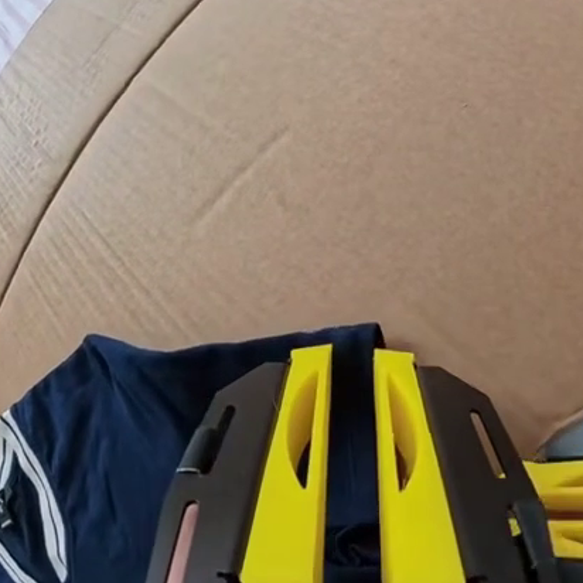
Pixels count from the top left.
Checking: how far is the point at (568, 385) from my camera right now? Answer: ~20.3 cm
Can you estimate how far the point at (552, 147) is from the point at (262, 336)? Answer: ~23.8 cm
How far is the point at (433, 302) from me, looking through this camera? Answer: ~23.9 cm
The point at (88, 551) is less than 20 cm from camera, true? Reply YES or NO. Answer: NO
